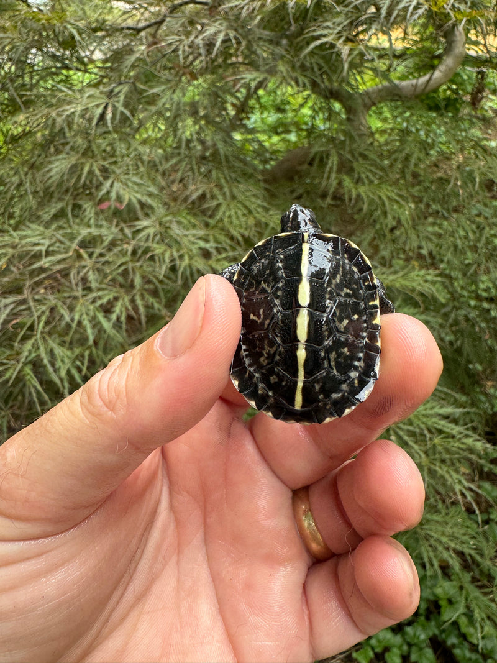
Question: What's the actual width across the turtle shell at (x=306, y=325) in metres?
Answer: 0.040

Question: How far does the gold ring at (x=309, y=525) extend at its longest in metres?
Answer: 0.021

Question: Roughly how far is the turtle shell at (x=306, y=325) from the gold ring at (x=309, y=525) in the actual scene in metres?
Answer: 0.057

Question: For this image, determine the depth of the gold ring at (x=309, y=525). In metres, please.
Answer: 0.172

